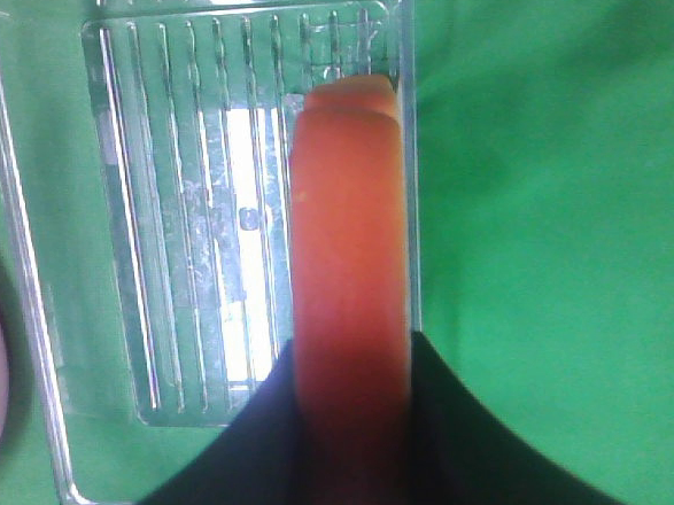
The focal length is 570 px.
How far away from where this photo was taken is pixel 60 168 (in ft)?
0.788

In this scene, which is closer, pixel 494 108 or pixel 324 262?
pixel 324 262

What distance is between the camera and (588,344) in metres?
0.235

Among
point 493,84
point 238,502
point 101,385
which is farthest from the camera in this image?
point 101,385

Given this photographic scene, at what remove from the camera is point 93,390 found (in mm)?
266

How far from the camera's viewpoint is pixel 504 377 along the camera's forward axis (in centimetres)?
24.3

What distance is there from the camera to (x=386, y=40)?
213 mm

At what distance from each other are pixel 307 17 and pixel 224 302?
0.396 feet

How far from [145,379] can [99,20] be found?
152 millimetres

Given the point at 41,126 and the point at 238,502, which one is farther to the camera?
the point at 41,126

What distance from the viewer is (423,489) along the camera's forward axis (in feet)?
0.283

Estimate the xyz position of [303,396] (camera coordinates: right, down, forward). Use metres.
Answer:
(-0.005, 0.023, 0.091)

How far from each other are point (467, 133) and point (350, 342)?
0.159 m

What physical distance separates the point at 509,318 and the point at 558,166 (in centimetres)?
6.4

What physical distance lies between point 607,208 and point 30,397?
10.34 inches

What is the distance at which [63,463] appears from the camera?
279 millimetres

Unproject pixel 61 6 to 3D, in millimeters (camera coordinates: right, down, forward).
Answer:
(-100, -90, 209)

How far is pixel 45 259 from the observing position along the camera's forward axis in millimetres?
251

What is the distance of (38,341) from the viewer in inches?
10.23

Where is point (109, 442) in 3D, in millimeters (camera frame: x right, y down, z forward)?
(-105, 88, 273)

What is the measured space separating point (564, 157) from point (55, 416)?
24.9cm

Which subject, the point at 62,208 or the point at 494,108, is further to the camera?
the point at 62,208

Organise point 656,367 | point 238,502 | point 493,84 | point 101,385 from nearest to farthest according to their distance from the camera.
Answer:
point 238,502
point 493,84
point 656,367
point 101,385
